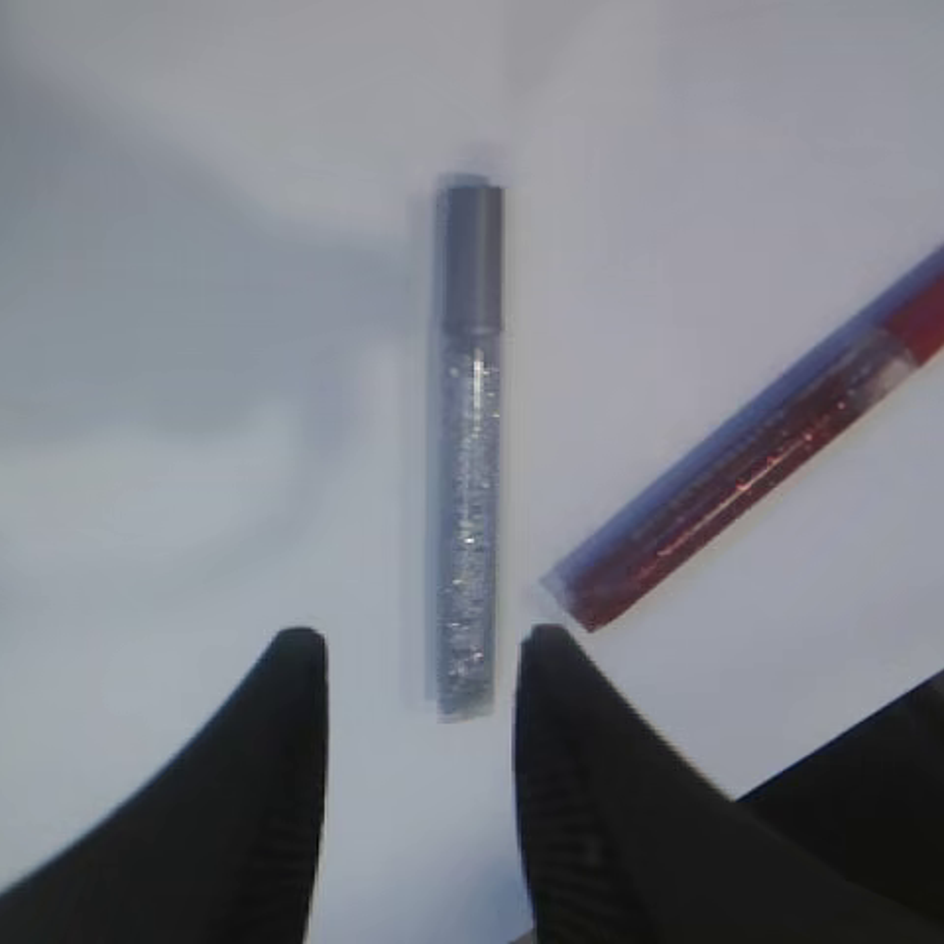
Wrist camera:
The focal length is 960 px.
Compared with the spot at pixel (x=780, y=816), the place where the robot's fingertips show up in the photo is higher.
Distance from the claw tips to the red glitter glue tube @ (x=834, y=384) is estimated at 14.3 cm.
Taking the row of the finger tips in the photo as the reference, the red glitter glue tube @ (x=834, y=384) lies above it.
